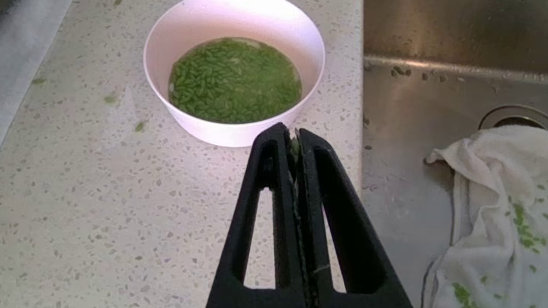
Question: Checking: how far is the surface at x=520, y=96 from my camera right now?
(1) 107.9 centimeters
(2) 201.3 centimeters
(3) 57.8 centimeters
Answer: 3

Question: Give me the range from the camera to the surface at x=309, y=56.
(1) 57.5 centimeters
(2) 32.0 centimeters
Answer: 2

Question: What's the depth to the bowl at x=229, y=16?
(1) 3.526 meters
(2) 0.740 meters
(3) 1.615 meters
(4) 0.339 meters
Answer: 4

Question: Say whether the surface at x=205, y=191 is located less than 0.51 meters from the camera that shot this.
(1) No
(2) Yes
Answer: 2

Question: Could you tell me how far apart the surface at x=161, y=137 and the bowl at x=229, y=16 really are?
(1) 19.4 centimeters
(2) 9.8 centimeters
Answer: 2

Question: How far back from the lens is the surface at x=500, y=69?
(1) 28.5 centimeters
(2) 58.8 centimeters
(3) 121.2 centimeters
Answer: 2

